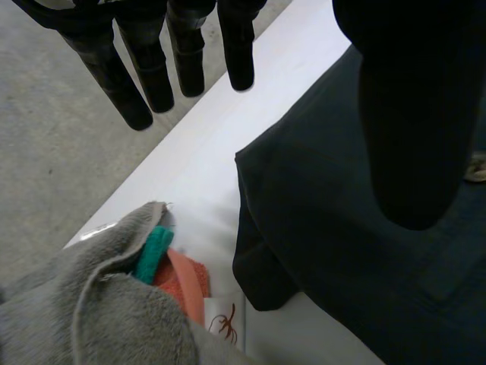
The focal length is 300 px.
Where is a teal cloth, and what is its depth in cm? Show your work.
Pixel: (155, 252)
Endpoints: (143, 248), (163, 258)
Span in pixels = sqrt((163 - 143)**2 + (258 - 248)**2) = 22 px
True span ~ 1.9 cm
Depth = focal length * true span / span in pixels = 300 * 1.9 / 22 = 25.9 cm
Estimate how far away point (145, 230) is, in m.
0.269
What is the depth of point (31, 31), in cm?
45.3
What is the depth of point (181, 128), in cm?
58.6
